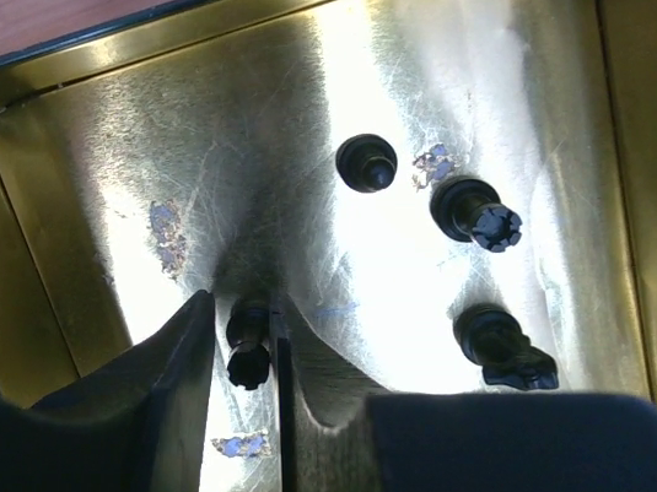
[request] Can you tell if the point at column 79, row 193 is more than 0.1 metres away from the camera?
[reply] Yes
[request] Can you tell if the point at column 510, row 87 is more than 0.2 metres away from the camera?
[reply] No
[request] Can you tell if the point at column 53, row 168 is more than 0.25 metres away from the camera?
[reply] No
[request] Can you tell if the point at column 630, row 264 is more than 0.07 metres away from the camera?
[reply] Yes
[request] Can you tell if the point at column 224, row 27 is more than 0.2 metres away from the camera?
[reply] No
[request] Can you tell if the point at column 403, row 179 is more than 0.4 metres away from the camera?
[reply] No
